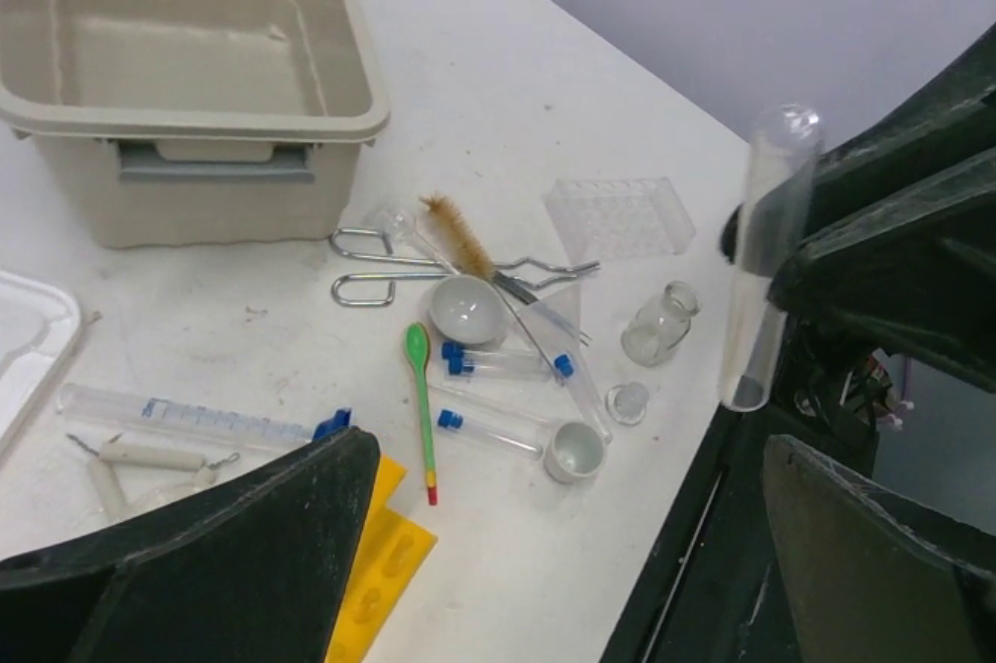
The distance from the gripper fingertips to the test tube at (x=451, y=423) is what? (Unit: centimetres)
36.0 cm

